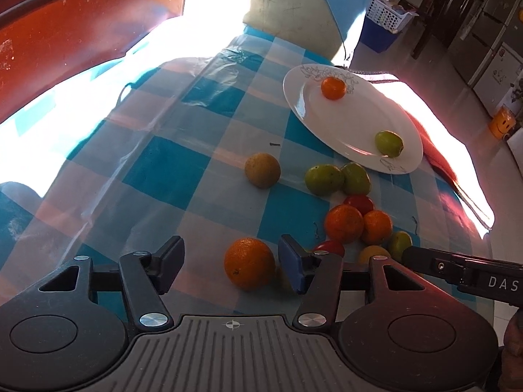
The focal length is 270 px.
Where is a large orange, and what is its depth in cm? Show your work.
Pixel: (250, 263)
Endpoints: (226, 275), (272, 252)
Size in the image = sqrt((272 - 226)^2 + (275 - 252)^2) = 51 px
True size: about 3.2 cm
Distance from the camera = focal length * true size / size in the image = 270 * 3.2 / 51 = 16.9 cm
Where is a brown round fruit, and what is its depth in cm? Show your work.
Pixel: (262, 170)
Endpoints: (252, 155), (273, 185)
Size in the image = sqrt((273 - 252)^2 + (185 - 155)^2) = 37 px
True size: about 2.9 cm
Distance from the camera = focal length * true size / size in the image = 270 * 2.9 / 37 = 21.2 cm
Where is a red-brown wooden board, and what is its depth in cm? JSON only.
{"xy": [52, 16], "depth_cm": 17.6}
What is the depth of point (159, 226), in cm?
18.5
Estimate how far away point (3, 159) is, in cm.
18.1
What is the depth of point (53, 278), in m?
0.074
